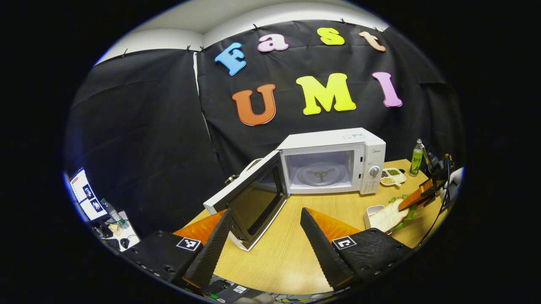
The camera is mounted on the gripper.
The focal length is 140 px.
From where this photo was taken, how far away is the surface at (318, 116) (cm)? Maybe 74.3 centimeters.
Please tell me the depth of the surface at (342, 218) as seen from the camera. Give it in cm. Maybe 34.6 centimeters.
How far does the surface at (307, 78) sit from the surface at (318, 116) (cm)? Close to 28.1 centimeters.
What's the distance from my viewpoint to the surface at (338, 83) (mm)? Estimated at 640 millimeters.
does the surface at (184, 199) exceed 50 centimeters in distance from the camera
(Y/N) Y.
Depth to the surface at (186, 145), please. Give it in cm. Somewhere near 80.1 centimeters.
